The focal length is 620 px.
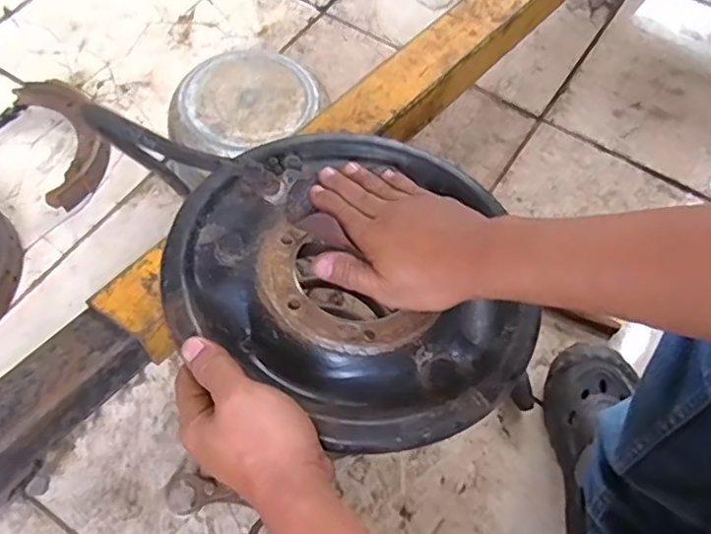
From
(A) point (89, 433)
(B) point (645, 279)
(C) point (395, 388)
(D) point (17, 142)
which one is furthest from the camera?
(D) point (17, 142)

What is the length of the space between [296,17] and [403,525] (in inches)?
30.83

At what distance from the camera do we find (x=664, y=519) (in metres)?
0.543

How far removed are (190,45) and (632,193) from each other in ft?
2.321

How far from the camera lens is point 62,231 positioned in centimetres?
81.0

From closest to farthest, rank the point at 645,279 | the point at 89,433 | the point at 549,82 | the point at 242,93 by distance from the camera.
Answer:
1. the point at 645,279
2. the point at 89,433
3. the point at 242,93
4. the point at 549,82

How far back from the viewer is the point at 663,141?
0.933 metres

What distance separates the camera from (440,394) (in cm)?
42.5

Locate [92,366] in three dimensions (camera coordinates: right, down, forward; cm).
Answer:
(-24.0, 9.0, 56.6)

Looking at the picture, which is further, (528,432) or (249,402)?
(528,432)

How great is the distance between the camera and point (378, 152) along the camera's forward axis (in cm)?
53.2

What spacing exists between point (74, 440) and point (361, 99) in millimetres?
505

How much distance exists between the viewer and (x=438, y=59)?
0.772 m

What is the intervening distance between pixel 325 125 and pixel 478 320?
13.77 inches

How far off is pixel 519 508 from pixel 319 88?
0.548 metres

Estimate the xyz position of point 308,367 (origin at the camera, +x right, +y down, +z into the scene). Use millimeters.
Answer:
(-32, 68, 426)

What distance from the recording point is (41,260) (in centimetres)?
78.9

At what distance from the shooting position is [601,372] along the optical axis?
0.691 m

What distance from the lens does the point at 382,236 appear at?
428 mm

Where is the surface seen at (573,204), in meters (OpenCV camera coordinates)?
(0.314, -0.090, 0.895)

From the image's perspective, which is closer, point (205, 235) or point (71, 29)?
point (205, 235)

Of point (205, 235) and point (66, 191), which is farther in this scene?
point (66, 191)

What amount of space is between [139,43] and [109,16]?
8.2 centimetres
